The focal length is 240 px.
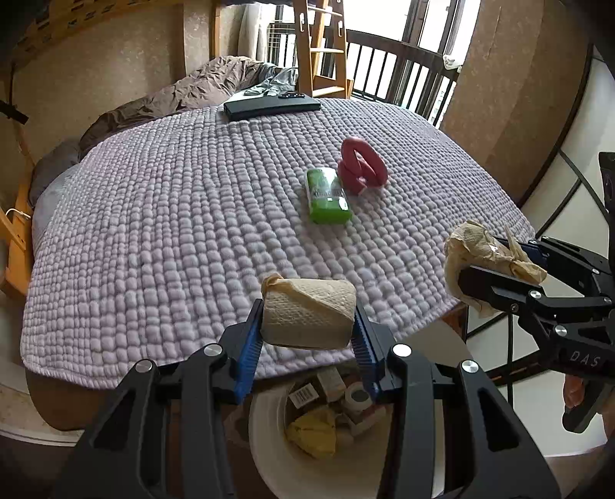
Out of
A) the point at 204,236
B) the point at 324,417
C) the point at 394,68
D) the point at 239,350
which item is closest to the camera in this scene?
the point at 239,350

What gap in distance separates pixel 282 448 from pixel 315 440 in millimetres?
47

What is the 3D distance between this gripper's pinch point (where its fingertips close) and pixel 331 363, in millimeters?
41

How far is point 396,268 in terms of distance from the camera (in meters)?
0.185

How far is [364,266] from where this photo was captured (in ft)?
0.602

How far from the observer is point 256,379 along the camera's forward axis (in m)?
0.129

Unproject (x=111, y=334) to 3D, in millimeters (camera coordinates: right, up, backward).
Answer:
(-145, -63, -124)

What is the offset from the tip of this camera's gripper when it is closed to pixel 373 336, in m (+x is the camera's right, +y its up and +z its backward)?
(0.027, 0.001, 0.045)

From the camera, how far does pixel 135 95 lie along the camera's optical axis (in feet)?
4.606

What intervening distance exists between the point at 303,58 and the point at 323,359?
132.7cm

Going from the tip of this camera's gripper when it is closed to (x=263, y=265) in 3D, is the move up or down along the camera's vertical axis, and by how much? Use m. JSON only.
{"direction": "up", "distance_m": 0.024}

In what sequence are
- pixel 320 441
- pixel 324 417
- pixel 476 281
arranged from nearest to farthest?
pixel 476 281, pixel 320 441, pixel 324 417

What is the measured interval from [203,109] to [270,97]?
0.410 ft

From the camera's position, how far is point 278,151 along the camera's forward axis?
0.269m

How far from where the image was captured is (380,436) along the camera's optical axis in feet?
1.047

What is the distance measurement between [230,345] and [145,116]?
160.9 centimetres

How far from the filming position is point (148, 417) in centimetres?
4.3

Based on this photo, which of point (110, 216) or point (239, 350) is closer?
point (239, 350)

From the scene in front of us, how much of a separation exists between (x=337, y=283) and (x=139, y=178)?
0.875 ft

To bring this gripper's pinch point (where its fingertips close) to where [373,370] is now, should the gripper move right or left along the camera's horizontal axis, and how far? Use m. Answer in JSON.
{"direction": "right", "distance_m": 0.024}

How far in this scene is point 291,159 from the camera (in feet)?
0.847

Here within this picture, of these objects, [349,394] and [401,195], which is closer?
[401,195]

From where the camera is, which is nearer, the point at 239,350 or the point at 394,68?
the point at 239,350

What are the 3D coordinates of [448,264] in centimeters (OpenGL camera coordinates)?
(8.5, -0.8, -12.2)

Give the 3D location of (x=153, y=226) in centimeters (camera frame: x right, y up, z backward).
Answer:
(-14.1, 2.3, -18.7)

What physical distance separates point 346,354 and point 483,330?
3.397 ft

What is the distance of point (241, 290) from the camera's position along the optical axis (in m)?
0.161
